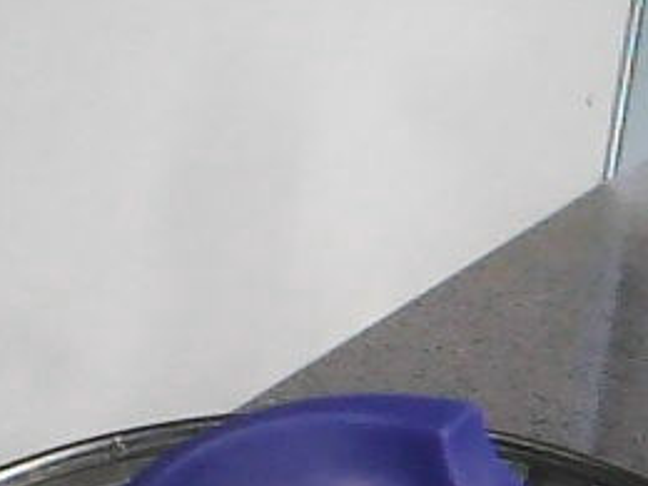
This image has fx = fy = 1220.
Let me know whether the spot at pixel (504, 409) is farther from the camera than 30 inches. Format: JSON
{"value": false}

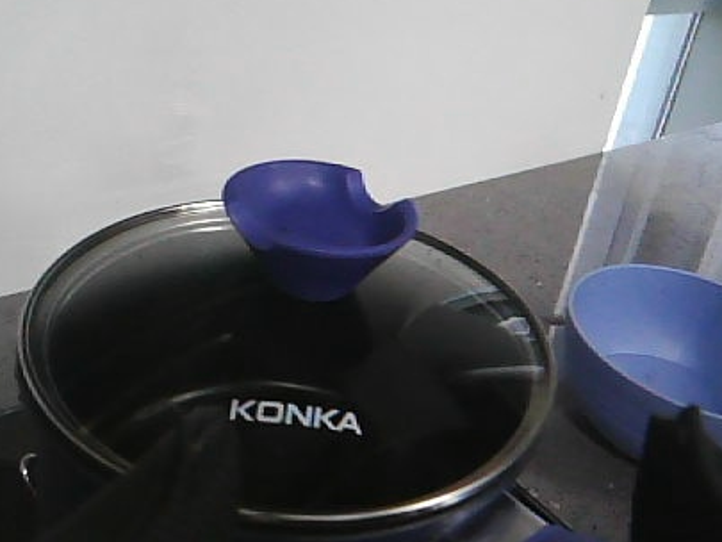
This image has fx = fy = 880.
Let me know whether the spot at pixel (29, 182) is farther from the camera than 10 inches. Format: JSON
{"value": true}

